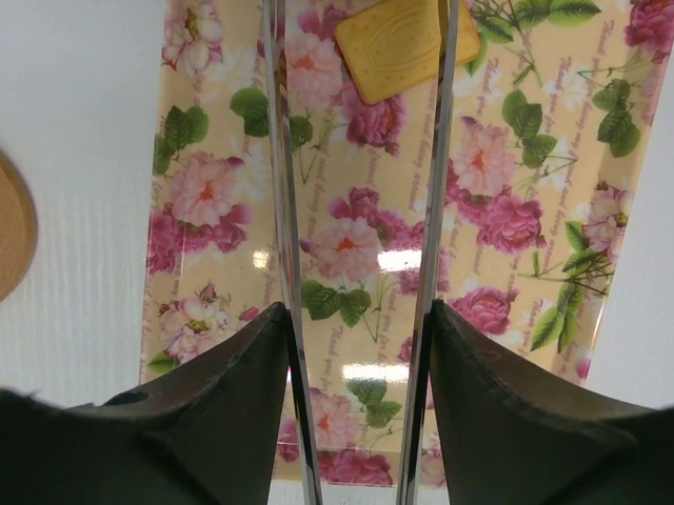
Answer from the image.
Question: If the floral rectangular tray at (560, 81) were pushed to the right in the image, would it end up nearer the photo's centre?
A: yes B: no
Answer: B: no

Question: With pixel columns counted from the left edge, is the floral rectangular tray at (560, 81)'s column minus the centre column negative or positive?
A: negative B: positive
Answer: B: positive

